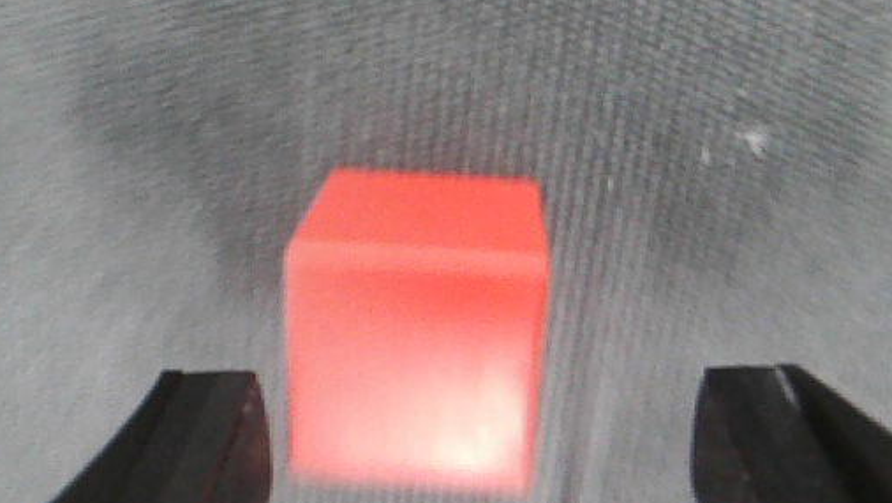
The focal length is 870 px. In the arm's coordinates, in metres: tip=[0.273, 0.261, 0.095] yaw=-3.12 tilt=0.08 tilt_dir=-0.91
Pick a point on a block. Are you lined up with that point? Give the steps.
Block: at (415, 334)
Going straight down, the gripper lands at: (470, 407)
Offset right in the image ~ -0.007 m
Offset up in the image ~ 0.017 m
Image right, in the arm's axes = (cos(yaw), sin(yaw)) = (cos(-3.12), sin(-3.12)) = (-1.000, -0.022)
Image up, in the arm's axes = (-sin(yaw), cos(yaw)) = (0.022, -1.000)
Move = offset right * image right + offset up * image up = -0.007 * (-1.000, -0.022) + 0.017 * (0.022, -1.000) = (0.007, -0.017) m
Target = tip + move = (0.273, 0.261) + (0.007, -0.017) = (0.280, 0.244) m
Distance to move = sqrt(0.007**2 + (-0.017)**2) = 0.018 m
Lined up (within 0.02 m)? 0.018 < 0.02, so yes
